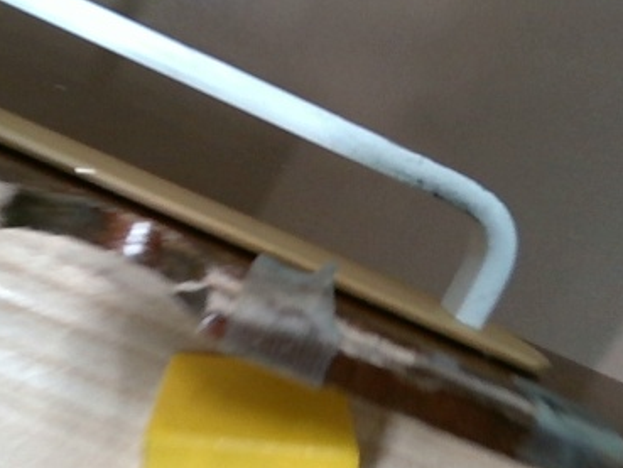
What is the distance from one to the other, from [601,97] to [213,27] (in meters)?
0.16

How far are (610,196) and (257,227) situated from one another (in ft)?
0.64

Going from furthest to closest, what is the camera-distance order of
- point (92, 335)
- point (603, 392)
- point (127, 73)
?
1. point (127, 73)
2. point (92, 335)
3. point (603, 392)

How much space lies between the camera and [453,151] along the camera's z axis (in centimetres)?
29.1

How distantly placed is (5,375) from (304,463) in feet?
0.36

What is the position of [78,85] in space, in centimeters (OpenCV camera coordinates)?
(-9.9, -6.3, 27.3)

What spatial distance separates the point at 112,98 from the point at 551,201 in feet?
0.64

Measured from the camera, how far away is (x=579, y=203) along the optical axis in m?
0.30

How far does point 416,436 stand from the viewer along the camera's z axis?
0.22 metres

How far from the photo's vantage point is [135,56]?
0.15 m

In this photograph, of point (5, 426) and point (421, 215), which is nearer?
point (5, 426)

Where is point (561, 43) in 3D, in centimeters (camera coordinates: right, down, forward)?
(9.8, -7.5, 28.2)

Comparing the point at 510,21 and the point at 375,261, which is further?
the point at 375,261

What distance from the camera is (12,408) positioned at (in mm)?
210

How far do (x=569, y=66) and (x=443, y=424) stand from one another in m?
0.20

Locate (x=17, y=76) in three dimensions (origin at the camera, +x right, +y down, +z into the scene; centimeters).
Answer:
(-12.4, -6.7, 27.0)

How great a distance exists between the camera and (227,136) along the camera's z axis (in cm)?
28.3

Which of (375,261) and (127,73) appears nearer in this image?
(127,73)

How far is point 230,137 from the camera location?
11.17 inches

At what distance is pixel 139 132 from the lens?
28.0 centimetres

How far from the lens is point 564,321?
1.037 feet

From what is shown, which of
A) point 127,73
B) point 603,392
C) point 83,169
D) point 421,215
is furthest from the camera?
point 421,215

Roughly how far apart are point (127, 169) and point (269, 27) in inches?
4.91
